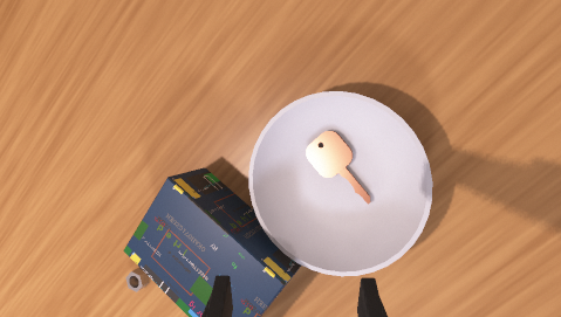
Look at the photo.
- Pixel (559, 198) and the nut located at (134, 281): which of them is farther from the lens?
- The nut located at (134, 281), by depth.
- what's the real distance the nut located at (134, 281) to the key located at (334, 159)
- Around 21.4 centimetres.
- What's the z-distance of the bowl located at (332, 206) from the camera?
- Around 27.4 centimetres.
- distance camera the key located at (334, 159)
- Maybe 26.5 centimetres.
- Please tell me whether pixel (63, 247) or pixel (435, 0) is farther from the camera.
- Pixel (63, 247) lies farther out.
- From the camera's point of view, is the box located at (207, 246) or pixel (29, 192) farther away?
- Farther: pixel (29, 192)
